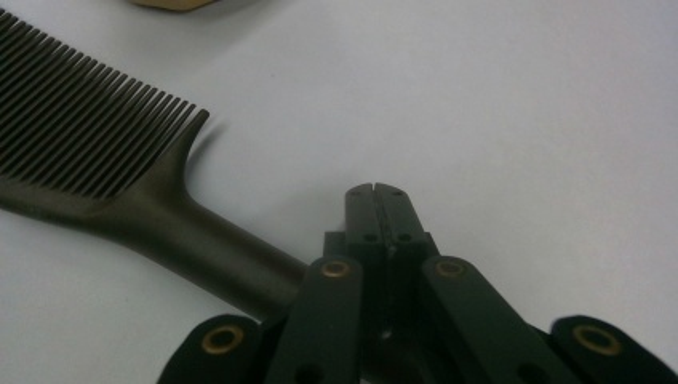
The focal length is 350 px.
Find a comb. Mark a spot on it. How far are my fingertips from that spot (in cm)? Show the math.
Where the fingertips would meet: pixel (370, 212), depth ≈ 11.2 cm
Comb: pixel (98, 132), depth ≈ 10.7 cm
Ahead = object depth - fingertip depth = 10.7 - 11.2 = -0.5 cm
Right of the fingertips ≈ -8.5 cm
Down from the fingertips ≈ -2.5 cm
Total distance = √(ahead² + right² + down²) = √((-0.5)² + (-8.5)² + (-2.5)²) = 8.9 cm
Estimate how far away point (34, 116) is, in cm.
10.4
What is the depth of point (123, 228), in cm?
9.4
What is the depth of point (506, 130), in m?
0.140
